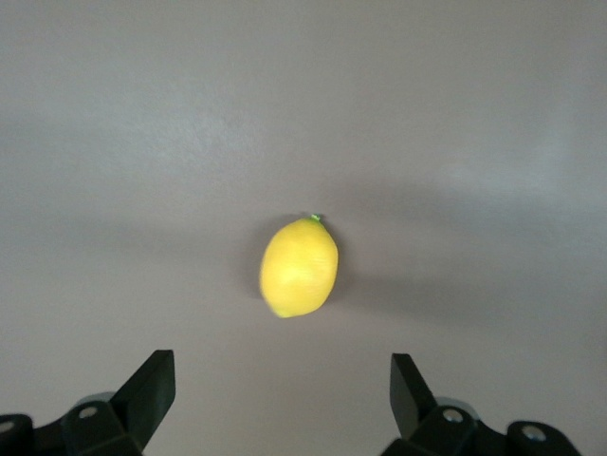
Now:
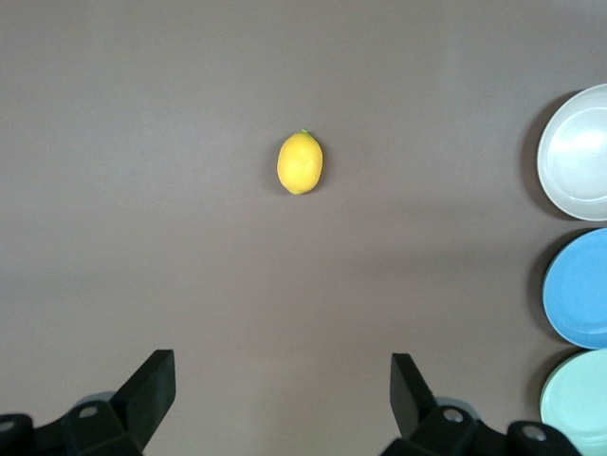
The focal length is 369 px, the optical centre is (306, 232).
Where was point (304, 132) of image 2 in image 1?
[311, 218]
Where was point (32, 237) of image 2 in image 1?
out of view
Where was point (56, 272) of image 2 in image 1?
out of view
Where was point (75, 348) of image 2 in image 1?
out of view
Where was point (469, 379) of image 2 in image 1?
out of view
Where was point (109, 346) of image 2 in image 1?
out of view
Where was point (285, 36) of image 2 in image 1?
[313, 54]
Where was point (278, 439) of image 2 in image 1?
out of view
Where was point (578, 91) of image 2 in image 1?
out of view
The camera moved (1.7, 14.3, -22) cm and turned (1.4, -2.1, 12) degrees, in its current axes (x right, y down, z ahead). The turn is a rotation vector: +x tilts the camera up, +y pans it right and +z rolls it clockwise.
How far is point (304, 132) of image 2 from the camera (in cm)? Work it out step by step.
Match in image 1: (311, 218)
Lens distortion: small
Without the rotation = (311, 218) rotated by (-1.4, 2.1, -12) degrees = (322, 225)
Disparity in y = 225 - 132 = 93 px
Pixels from centre = 225 - 232 = -7 px
Depth = (focal length * move down - pixels from centre * move ahead) / disparity = (369 * 14.3 - (-7) * (-22)) / 93 = (5276.7 - 154) / 93 = 5122.7 / 93 = 55.1 cm
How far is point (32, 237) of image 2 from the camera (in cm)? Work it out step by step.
Match in image 1: out of view, so can't triangulate
Depth ≈ 58.9 cm
